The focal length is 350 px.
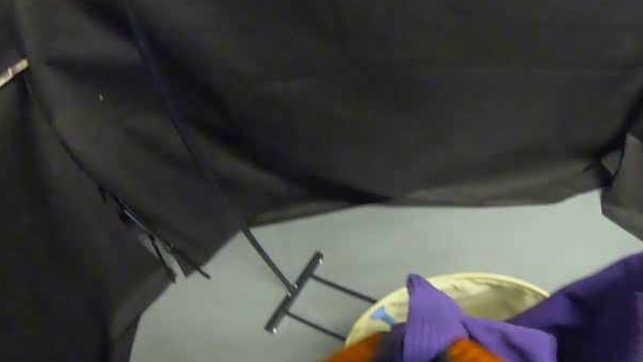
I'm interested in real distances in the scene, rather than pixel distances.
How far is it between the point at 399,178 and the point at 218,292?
73.1 centimetres

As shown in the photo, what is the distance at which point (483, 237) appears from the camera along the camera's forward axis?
99.4cm

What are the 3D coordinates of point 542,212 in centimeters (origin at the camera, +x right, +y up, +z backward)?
(74.2, -13.1, -98.7)

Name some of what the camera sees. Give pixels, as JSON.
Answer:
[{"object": "purple ribbed garment", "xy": [583, 321]}]

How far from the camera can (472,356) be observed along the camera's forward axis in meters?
0.110

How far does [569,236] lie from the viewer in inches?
36.08

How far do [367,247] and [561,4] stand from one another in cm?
93.0

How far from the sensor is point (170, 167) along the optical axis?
890 mm

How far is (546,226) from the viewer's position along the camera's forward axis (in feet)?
3.139

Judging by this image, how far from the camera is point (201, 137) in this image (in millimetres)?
817

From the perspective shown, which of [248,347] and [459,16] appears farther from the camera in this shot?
[248,347]

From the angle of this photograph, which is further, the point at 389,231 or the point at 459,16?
the point at 389,231

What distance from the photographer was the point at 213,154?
86.2 centimetres

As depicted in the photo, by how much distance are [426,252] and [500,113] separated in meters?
0.537

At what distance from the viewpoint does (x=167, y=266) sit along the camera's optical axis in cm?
113.4

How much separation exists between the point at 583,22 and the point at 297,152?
0.753m

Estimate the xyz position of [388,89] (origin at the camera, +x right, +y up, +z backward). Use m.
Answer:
(0.134, 0.215, -0.680)

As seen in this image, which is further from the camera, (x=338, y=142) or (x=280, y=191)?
(x=280, y=191)
